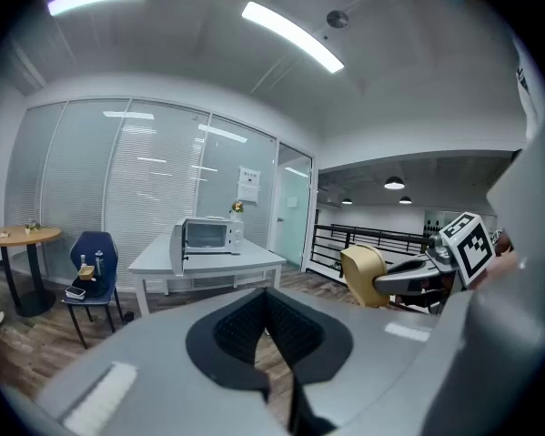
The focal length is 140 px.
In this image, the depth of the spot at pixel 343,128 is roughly 2.41 meters.
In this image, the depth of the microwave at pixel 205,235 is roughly 0.94 meters.
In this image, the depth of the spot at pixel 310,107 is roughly 2.64 meters.
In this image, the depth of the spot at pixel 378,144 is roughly 1.85 meters.
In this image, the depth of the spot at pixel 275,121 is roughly 2.12 meters.
